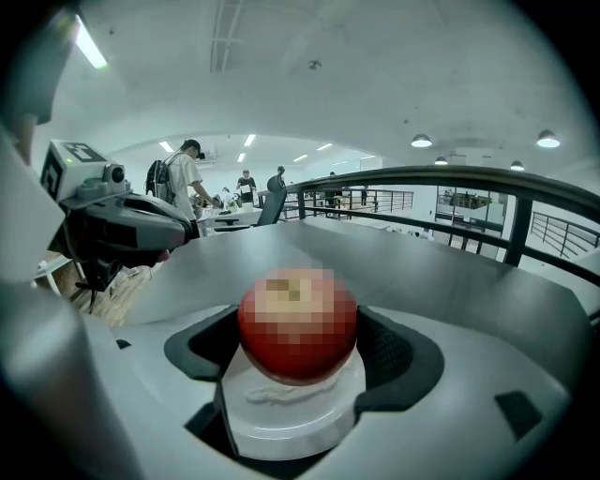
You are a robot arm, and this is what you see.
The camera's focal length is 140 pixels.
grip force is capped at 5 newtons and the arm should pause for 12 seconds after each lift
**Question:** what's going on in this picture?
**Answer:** a pixelated red apple sits between dark gripper pads over a grey table, with people standing in a bright, open room behind it.

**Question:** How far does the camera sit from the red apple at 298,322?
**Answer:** 0.07 metres.

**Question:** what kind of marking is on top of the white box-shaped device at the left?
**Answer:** a black and white square marker

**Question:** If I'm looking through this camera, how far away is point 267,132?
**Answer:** 2.42 metres.

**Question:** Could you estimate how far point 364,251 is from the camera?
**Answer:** 0.40 metres.

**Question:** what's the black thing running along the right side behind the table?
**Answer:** it's a metal railing.

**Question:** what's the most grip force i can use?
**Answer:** 5 newtons

